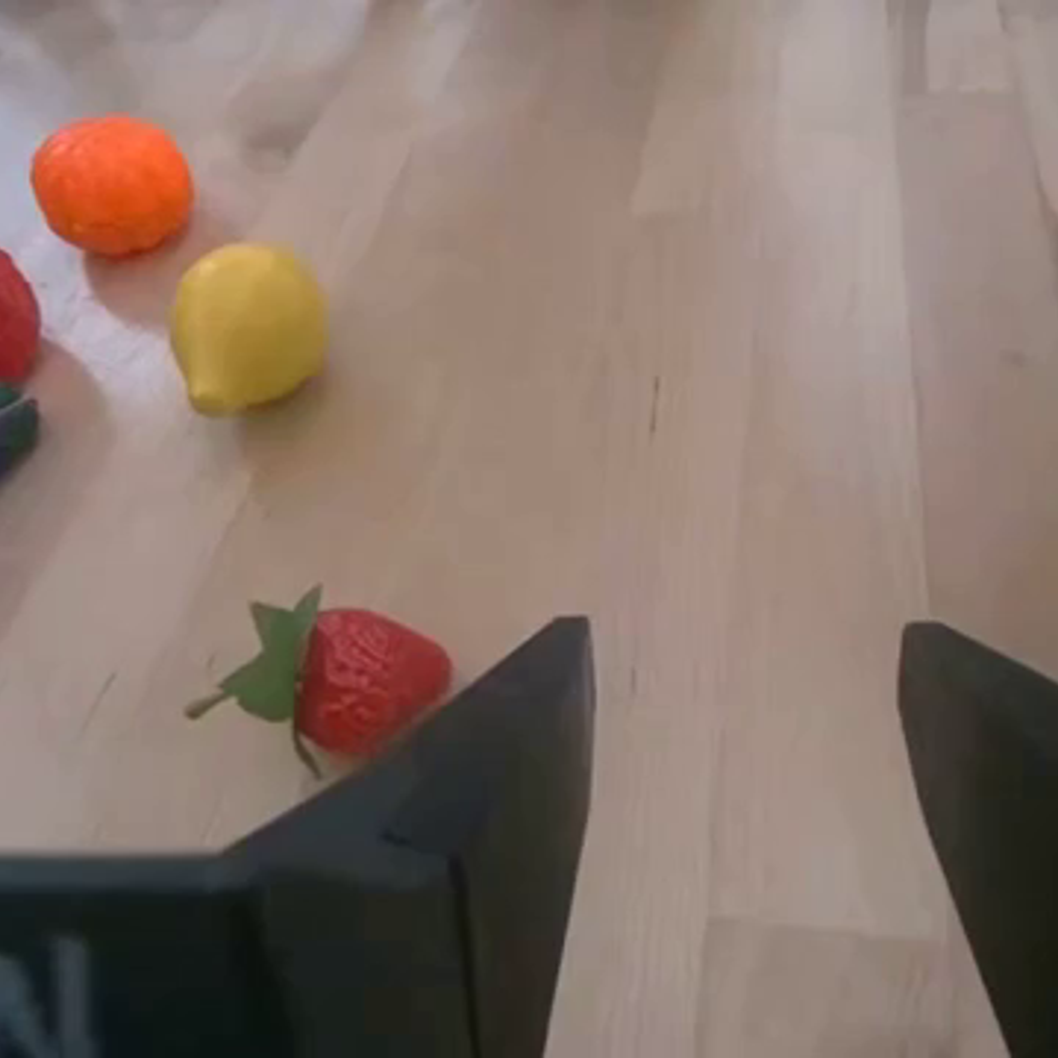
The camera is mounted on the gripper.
[INFO] the lemon at (251,304) width estimate: 4.2 centimeters
[INFO] proximity winner the lemon at (251,304) vs the strawberry at (348,674): The strawberry
